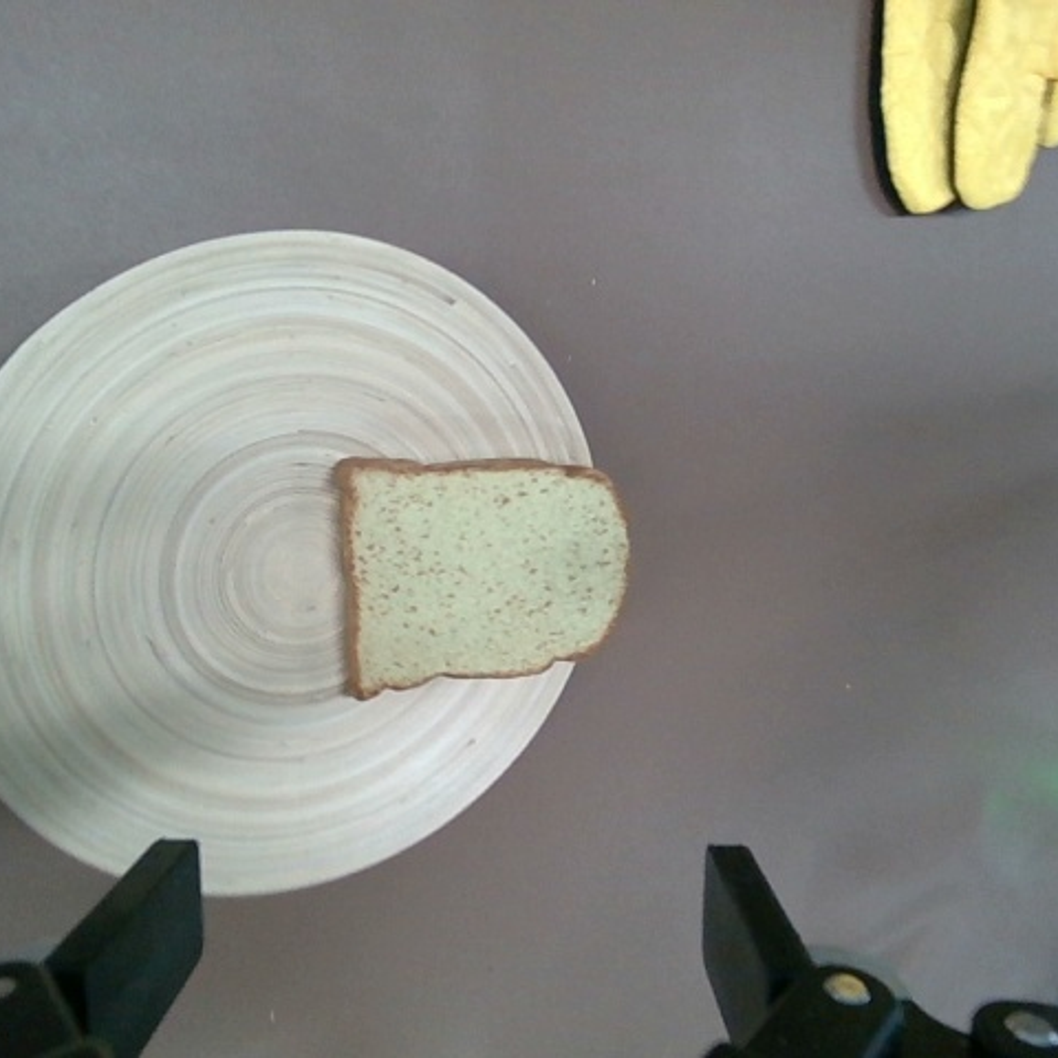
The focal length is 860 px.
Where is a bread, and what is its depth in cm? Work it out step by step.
Position in the image: (483, 574)
Edge pixels: (345, 580), (629, 560)
Apparent size = sqrt((629 - 345)**2 + (580 - 560)**2) = 285 px
Actual size ~ 14.1 cm
Distance = focal length * actual size / apparent size = 860 * 14.1 / 285 = 42.5 cm
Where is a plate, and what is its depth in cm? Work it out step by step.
Position in the image: (128, 574)
Edge pixels: (220, 894), (282, 231)
Apparent size = sqrt((282 - 220)**2 + (894 - 231)**2) = 666 px
Actual size ~ 29.9 cm
Distance = focal length * actual size / apparent size = 860 * 29.9 / 666 = 38.6 cm
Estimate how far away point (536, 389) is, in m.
0.41
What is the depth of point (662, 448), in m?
0.51
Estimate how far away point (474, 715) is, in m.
0.45
